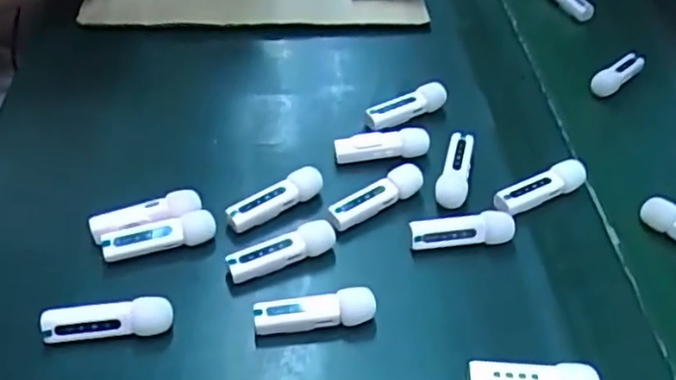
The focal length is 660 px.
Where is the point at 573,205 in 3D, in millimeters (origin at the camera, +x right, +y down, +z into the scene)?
(153, 10, 429)

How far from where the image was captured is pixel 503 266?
399 mm

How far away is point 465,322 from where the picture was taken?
384mm

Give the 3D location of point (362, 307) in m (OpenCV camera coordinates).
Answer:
(0.013, 0.063, 0.353)

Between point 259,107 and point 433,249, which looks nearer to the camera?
point 433,249

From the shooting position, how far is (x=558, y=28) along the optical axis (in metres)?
0.608

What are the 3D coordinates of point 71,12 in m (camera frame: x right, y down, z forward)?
(-0.215, -0.143, 0.533)

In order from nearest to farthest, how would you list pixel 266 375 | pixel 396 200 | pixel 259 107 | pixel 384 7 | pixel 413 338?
pixel 266 375 < pixel 413 338 < pixel 396 200 < pixel 259 107 < pixel 384 7

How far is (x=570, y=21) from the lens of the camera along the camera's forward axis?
2.005 feet

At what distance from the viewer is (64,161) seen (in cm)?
53.1

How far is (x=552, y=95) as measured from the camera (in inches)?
20.86

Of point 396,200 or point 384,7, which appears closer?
point 396,200

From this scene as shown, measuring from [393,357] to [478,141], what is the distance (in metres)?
0.171

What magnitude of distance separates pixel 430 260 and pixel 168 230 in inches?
6.14

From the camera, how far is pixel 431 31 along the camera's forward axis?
0.561m

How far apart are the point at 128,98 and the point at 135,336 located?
25.9 cm

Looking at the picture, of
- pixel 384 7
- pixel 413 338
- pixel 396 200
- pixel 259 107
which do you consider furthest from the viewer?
pixel 384 7

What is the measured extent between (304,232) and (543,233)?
0.149 m

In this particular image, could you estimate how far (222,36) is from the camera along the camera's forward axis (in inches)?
21.58

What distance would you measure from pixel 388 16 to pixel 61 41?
26.9 centimetres

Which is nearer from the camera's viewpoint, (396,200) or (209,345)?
(209,345)

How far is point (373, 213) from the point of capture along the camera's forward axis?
16.40 inches

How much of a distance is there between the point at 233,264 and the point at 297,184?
0.070 metres
